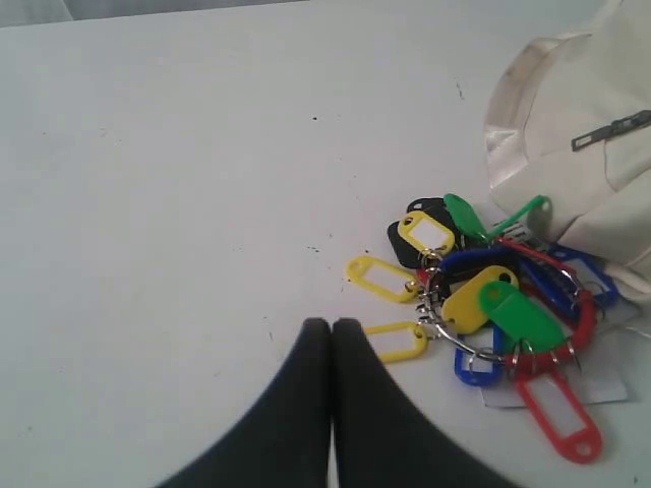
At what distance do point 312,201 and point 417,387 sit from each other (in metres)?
0.157

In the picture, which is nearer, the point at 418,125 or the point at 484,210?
the point at 484,210

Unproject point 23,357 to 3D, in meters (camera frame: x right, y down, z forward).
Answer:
(-0.165, 0.074, 0.278)

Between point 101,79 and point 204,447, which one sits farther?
point 101,79

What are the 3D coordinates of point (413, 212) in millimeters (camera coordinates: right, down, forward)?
(57, -6, 318)

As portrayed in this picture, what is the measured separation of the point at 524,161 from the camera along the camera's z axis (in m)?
0.313

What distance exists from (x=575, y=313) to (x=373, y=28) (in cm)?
42.9

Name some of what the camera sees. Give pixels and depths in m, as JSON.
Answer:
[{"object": "tags", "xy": [488, 295], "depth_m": 0.264}]

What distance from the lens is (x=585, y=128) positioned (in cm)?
28.3

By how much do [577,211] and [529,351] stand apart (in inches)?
3.09

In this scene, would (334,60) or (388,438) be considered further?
(334,60)

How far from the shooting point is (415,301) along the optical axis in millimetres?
283

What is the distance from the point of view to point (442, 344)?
0.858 ft

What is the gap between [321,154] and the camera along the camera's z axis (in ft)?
1.320

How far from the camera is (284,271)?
309 mm

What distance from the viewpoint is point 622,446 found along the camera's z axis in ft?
0.716

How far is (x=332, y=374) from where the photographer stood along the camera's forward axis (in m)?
0.090

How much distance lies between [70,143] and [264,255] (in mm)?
242
